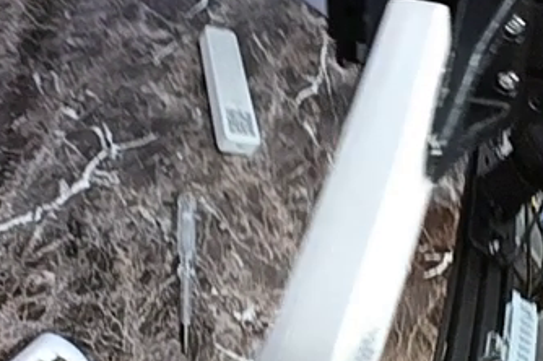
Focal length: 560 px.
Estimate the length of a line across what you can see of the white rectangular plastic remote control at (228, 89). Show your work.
Actual size ≈ 4.1 cm
Edge pixels: (208, 94), (248, 86)
Apparent size = √((248 − 208)² + (94 − 86)²) = 41 px
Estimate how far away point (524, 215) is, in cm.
61.7
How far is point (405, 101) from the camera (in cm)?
12.9
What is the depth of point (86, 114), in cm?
45.6
